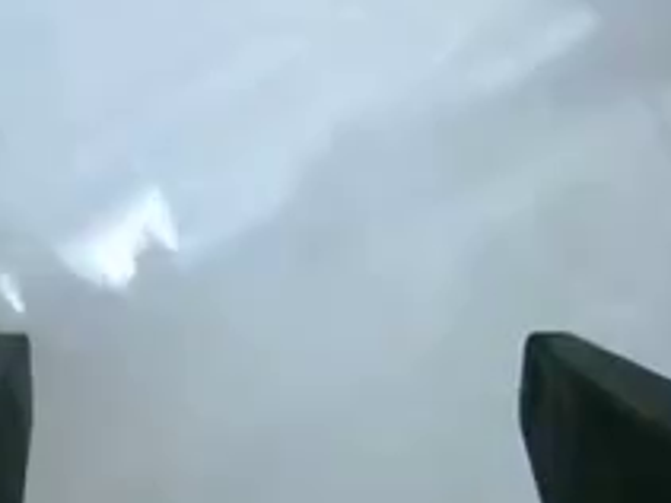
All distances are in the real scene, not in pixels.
Measured point to point, point (87, 418) and point (240, 319) are 0.052 m apart.
The camera sees point (402, 84) at a depth of 0.316 m.
Measured from the camera, point (170, 291) is 0.290 m away.
Seen from the camera, point (240, 319) lies at a depth of 0.298 m.
